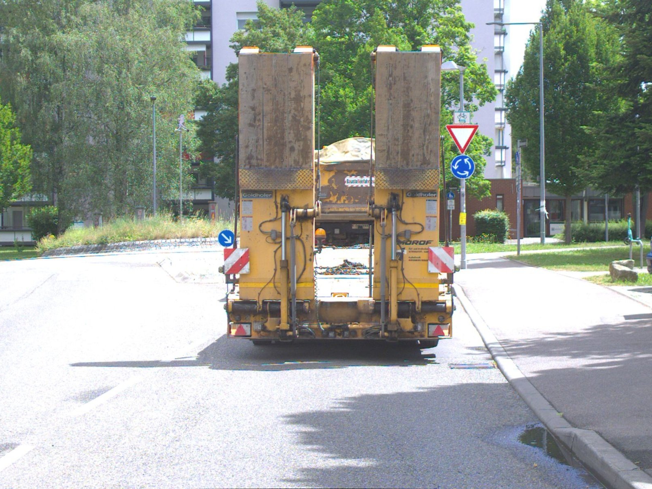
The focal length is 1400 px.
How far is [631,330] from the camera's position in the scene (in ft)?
61.5

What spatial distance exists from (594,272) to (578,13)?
22.6m

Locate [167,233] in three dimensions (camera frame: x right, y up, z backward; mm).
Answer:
(-6130, 425, -53764)

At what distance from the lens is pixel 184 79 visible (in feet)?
259

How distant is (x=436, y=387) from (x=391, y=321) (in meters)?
1.83

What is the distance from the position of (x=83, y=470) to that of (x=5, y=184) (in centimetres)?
6442

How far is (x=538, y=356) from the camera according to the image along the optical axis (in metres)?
15.9

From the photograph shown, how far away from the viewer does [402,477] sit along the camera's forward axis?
8698 millimetres

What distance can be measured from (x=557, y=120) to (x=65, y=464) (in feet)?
149

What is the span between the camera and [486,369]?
50.0 feet

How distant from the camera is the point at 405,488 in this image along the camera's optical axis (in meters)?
8.35

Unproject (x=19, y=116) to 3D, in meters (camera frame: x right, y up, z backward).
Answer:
(-15.48, 6.41, -70.19)

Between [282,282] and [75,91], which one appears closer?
[282,282]

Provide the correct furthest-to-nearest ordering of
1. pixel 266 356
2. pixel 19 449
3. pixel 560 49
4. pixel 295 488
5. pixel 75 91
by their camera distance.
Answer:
pixel 75 91 → pixel 560 49 → pixel 266 356 → pixel 19 449 → pixel 295 488

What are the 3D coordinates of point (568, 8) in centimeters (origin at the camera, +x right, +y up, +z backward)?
(932, 901, -5384)

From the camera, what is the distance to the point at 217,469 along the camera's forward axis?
8.99 m

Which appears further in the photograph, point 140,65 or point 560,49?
point 140,65

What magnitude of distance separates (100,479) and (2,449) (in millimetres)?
1302

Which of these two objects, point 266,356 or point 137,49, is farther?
point 137,49

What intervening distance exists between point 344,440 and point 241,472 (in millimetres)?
1504

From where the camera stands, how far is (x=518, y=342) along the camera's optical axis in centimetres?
1788

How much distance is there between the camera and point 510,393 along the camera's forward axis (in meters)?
13.1

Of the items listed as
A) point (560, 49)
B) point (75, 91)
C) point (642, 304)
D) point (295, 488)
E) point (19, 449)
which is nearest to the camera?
point (295, 488)
